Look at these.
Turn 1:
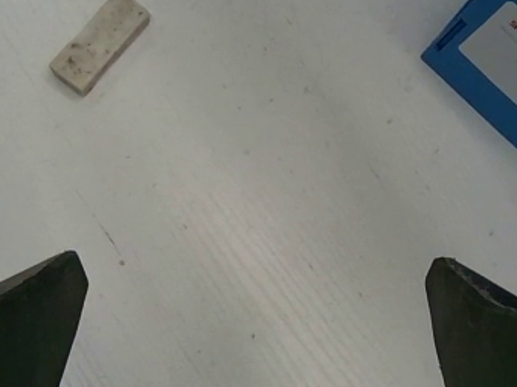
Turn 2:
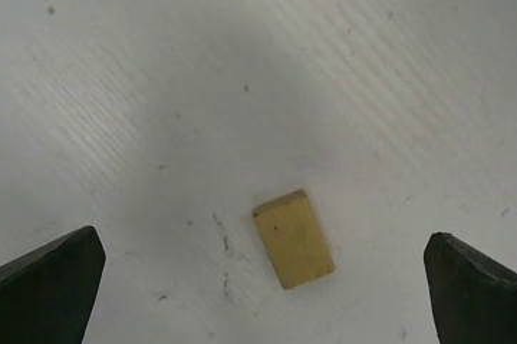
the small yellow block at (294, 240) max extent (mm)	35
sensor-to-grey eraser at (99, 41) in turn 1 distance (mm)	294
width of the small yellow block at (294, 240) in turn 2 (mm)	22
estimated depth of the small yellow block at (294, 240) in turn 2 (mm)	211
